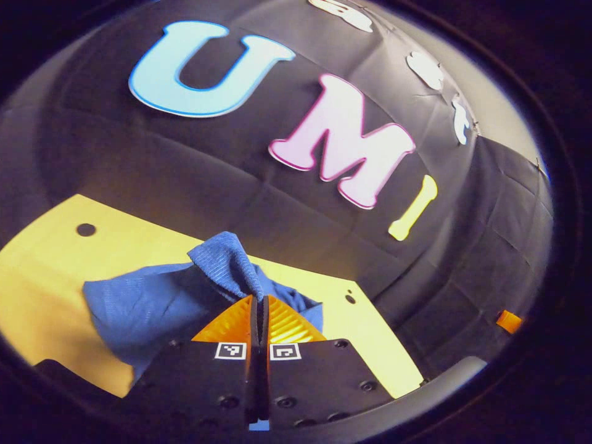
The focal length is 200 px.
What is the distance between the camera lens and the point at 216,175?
36.0 centimetres

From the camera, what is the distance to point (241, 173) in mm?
368

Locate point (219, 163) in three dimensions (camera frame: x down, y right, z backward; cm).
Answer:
(-13.2, -14.4, -34.8)

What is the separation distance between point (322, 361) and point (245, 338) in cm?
4.0

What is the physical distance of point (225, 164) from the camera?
35.1cm

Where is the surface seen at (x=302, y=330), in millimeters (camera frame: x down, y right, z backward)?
(63, 6, -87)

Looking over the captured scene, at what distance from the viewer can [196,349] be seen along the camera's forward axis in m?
0.056

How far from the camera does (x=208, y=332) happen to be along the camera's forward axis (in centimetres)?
7.9

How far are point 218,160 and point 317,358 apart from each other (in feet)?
1.249

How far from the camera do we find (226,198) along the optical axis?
39.1 centimetres

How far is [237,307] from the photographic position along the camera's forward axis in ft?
0.358

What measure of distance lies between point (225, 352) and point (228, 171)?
0.363 m

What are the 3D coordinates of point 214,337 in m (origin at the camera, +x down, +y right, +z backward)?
(0.065, -0.037, -0.075)

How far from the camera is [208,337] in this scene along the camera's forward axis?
0.246ft

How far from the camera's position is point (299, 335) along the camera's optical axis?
0.083m
